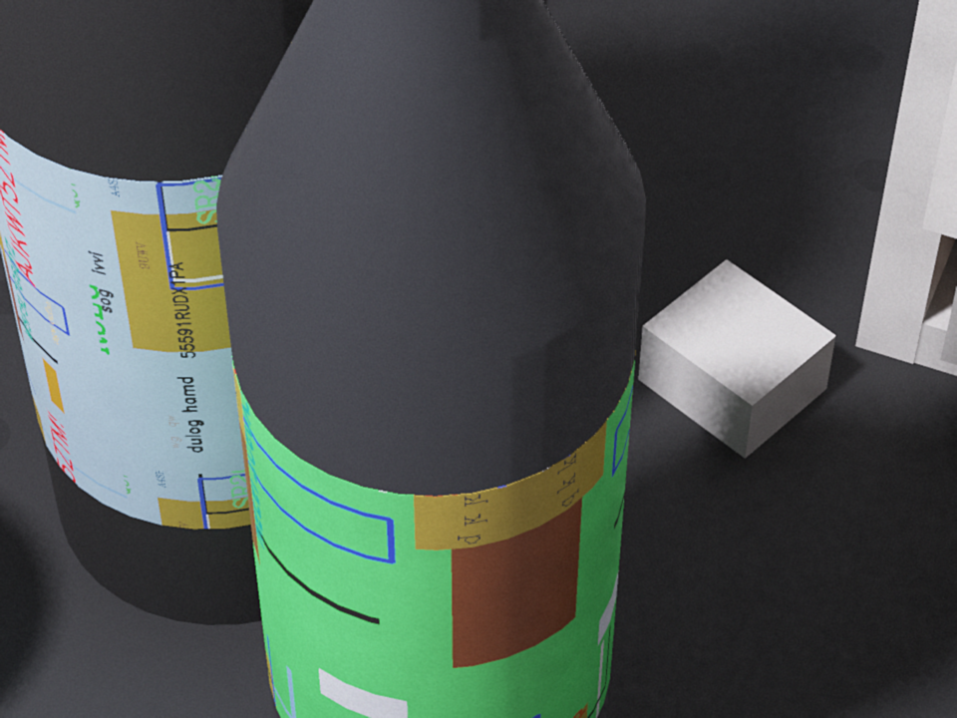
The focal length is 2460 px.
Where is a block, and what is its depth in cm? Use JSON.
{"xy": [736, 357], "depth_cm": 62.7}
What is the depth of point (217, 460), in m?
0.55
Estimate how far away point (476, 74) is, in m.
0.39
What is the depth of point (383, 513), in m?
0.44
